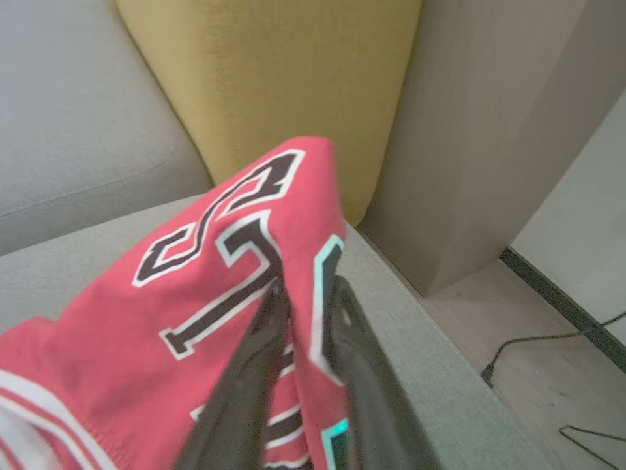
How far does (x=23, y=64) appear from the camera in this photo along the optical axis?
619 mm

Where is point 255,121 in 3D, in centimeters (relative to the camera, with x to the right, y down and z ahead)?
(-7.4, -14.5, 42.4)

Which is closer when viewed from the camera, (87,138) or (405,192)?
(87,138)

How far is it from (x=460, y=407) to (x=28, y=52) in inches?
38.45

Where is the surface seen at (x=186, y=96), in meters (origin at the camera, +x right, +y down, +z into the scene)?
(-0.188, -0.205, 0.486)

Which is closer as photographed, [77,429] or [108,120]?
[77,429]

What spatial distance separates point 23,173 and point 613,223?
936mm

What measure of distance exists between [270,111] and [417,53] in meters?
0.25

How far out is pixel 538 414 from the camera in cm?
54.8

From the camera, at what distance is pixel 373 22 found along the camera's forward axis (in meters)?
0.40

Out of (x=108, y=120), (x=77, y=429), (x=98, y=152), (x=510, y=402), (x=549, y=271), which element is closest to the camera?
(x=77, y=429)

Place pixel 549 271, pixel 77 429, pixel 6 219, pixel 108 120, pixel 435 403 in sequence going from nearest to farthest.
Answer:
pixel 77 429
pixel 435 403
pixel 6 219
pixel 108 120
pixel 549 271

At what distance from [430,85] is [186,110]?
1.230 ft

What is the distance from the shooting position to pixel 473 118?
46.8 cm

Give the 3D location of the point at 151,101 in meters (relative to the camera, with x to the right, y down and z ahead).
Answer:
(-0.279, -0.230, 0.561)

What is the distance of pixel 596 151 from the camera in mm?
567

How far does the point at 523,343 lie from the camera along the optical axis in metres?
0.64

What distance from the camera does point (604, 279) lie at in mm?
612

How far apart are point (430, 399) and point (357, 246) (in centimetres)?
16.5

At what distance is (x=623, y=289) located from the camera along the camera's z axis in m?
0.59

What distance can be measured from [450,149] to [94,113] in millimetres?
563

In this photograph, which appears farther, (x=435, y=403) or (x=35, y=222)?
(x=35, y=222)

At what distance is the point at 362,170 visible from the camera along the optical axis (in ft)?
1.94
